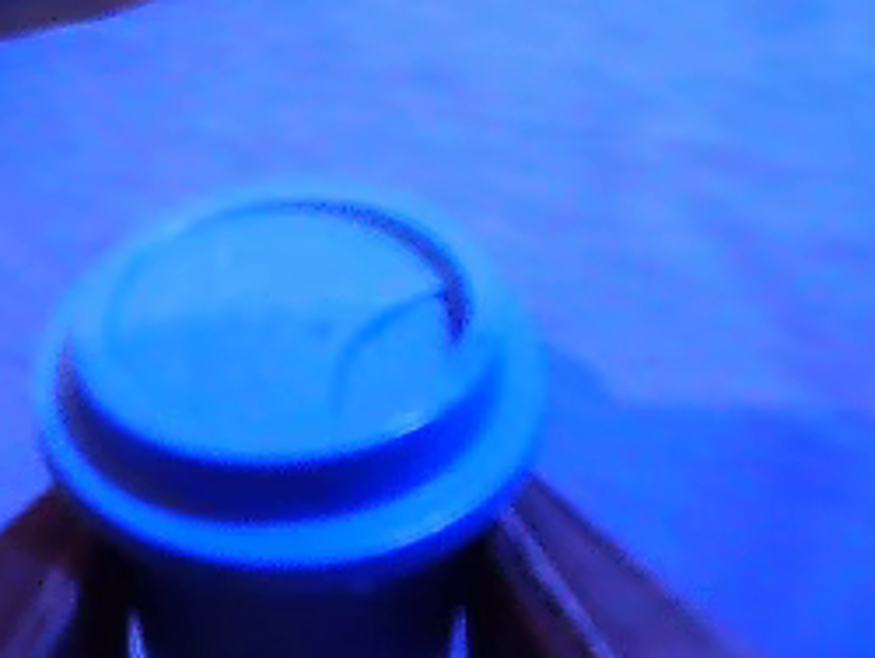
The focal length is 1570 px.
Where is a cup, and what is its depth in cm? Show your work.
Position in the image: (295, 393)
Endpoints: (135, 567), (540, 374)
Size in the image = √((540 - 135)² + (567 - 374)²) = 449 px
Actual size ≈ 3.1 cm
Distance from the camera = focal length × actual size / size in the image = 1570 × 3.1 / 449 = 10.8 cm
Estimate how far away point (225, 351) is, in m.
0.107
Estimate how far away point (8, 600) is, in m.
0.100
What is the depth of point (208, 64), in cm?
29.4
